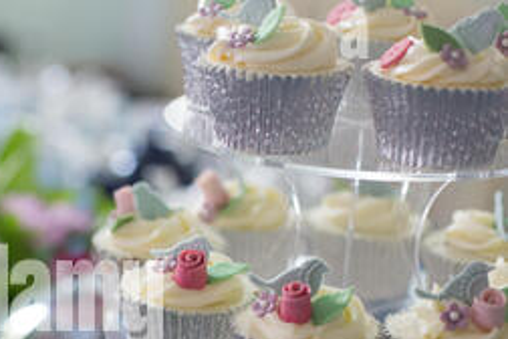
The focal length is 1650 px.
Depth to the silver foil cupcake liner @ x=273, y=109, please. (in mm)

849 mm

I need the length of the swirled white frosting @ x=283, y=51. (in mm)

68 mm

